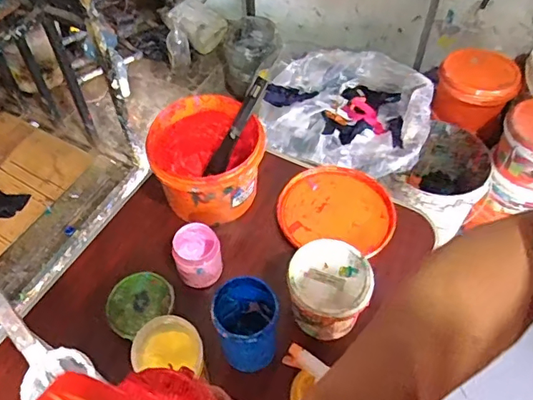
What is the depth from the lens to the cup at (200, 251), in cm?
89.1
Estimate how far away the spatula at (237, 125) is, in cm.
96.9
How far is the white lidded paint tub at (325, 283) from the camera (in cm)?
79.0
